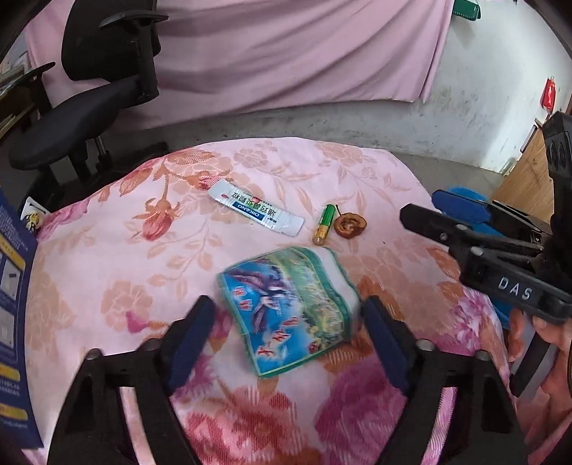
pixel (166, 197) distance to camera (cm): 16.8
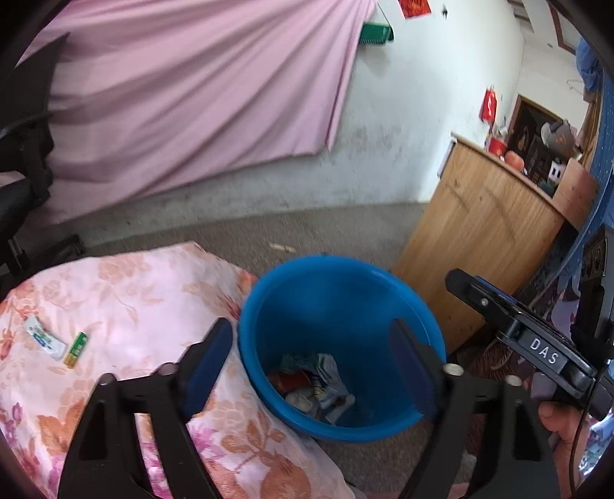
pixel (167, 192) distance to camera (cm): 86.8
